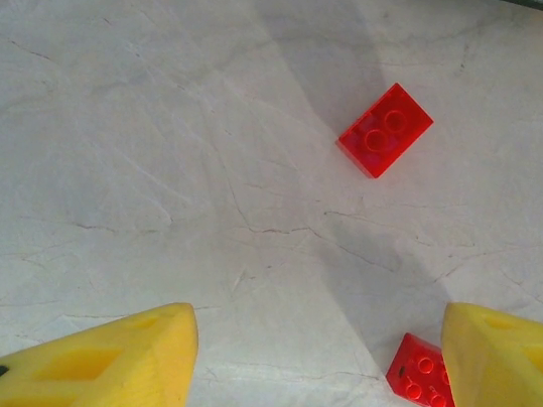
How far is the red lego in front of your fingers, counting only the gripper's forward direction? Tell me briefly. Roughly 146 millimeters ahead of the tips.
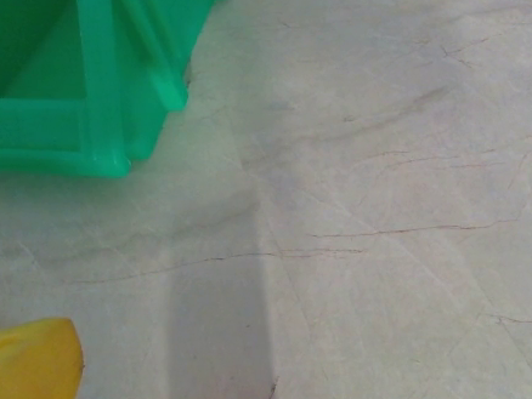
How far is the green bin at column 46, row 52 in front of your fingers, counting only the gripper's forward direction? Tell me briefly. Roughly 204 millimeters ahead of the tips.
